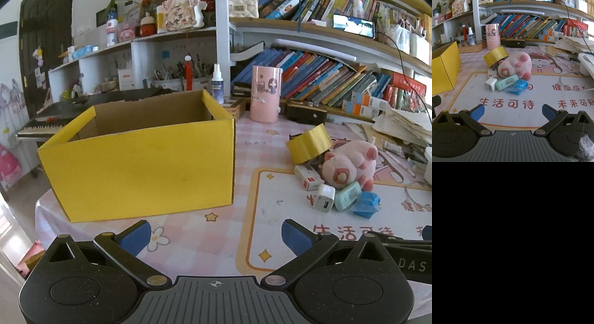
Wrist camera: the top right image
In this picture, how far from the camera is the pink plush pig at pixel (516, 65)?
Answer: 0.259 m
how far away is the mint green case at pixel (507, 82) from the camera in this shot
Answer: 0.251 m
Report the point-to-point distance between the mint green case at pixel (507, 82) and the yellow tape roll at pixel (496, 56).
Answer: 0.099 m
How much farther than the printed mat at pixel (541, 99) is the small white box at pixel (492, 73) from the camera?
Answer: 0.072 m
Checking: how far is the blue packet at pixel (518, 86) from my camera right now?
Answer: 0.226 m
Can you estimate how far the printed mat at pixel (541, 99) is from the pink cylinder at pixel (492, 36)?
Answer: 0.439 m
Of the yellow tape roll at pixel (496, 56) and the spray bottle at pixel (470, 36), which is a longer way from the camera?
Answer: the spray bottle
